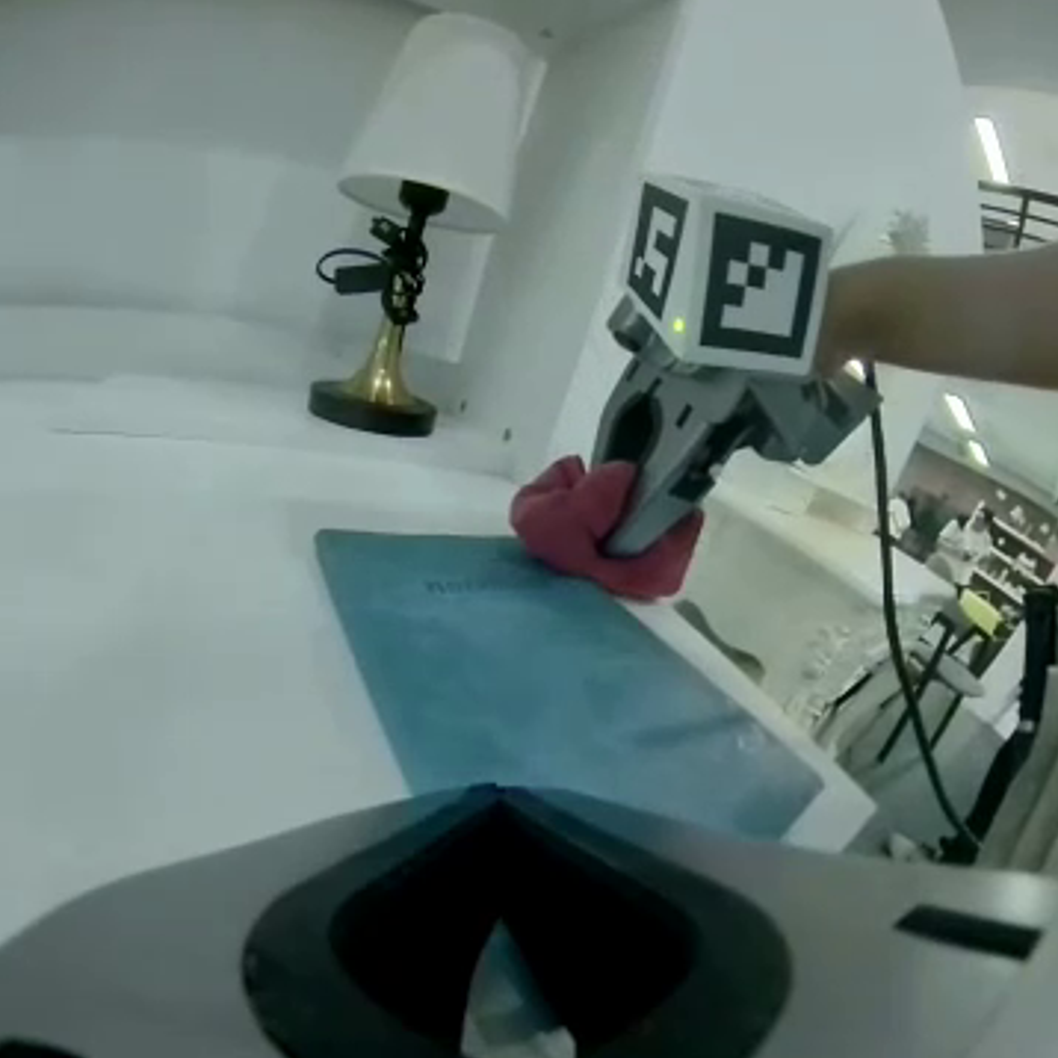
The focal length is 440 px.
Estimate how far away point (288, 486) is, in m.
0.28
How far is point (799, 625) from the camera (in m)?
0.67
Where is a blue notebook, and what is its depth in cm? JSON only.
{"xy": [506, 672], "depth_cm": 17.6}
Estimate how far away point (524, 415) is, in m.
0.44
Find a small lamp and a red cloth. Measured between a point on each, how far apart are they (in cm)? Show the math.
Small lamp: at (432, 152), depth ≈ 26.9 cm
Red cloth: at (565, 512), depth ≈ 24.0 cm
Gap in the image plane ≈ 30.2 cm
Depth gap = 26.9 − 24.0 = 2.9 cm
Distance = √(gap in the image plane² + depth gap²) = √(30.2² + 2.9²) = 30.3 cm
